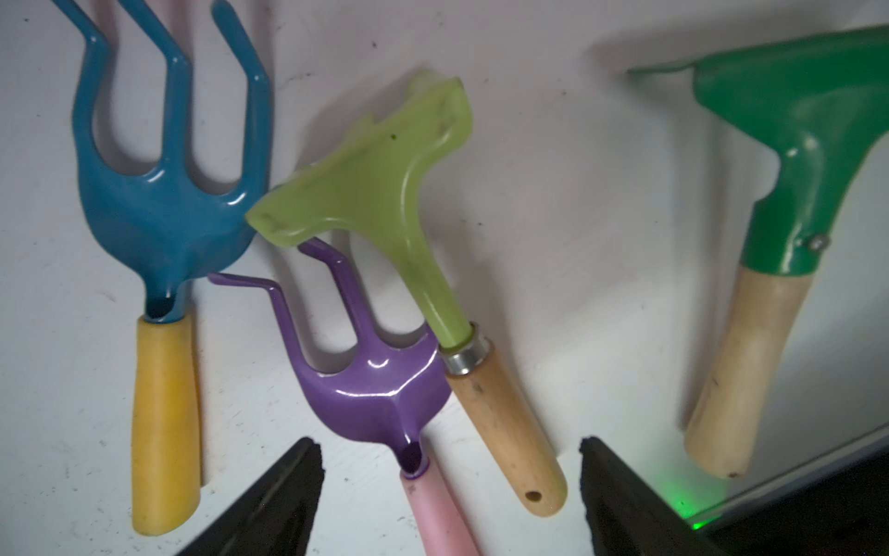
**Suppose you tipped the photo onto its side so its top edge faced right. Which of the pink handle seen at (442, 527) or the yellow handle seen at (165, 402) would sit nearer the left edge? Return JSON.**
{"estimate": "the pink handle"}

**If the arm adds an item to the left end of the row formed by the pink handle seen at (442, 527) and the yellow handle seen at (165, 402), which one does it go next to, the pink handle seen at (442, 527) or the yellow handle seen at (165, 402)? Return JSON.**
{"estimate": "the yellow handle"}

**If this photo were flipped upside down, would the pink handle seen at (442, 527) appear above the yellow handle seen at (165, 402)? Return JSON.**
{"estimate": "yes"}

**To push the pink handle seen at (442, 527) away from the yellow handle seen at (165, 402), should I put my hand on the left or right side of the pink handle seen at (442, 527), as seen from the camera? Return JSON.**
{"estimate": "left"}

